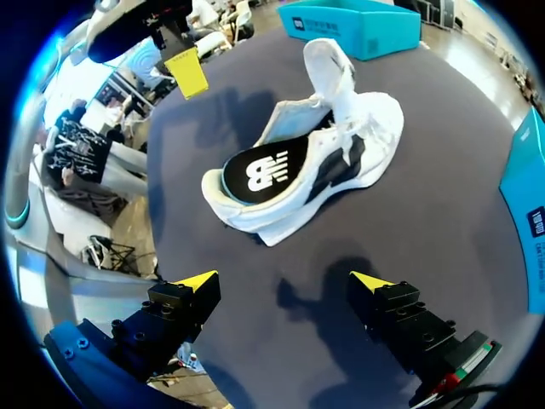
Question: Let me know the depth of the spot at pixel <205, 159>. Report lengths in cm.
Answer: Somewhere near 32.9 cm.

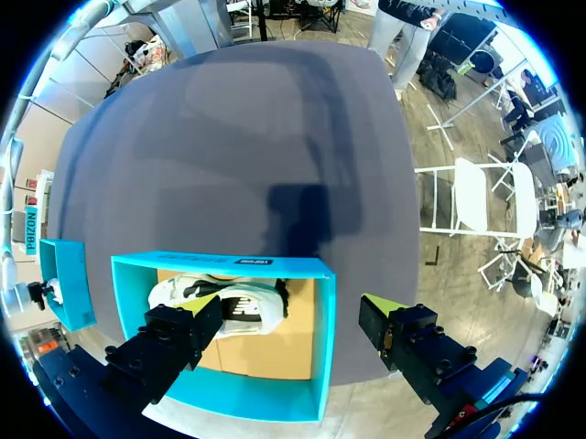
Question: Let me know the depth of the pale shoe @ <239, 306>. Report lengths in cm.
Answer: Somewhere near 30.8 cm.

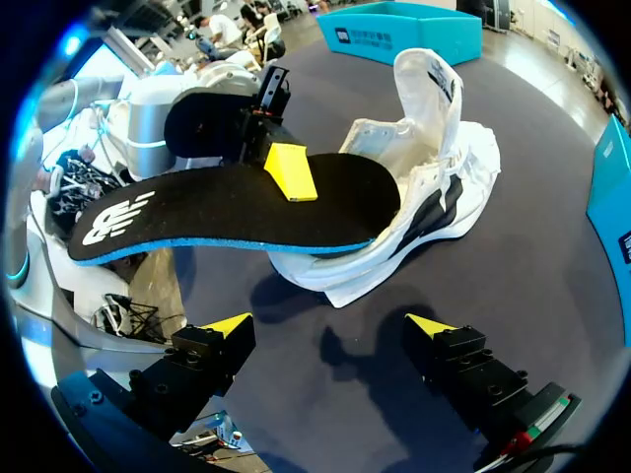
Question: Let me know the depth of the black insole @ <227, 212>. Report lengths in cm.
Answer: Somewhere near 9.4 cm.

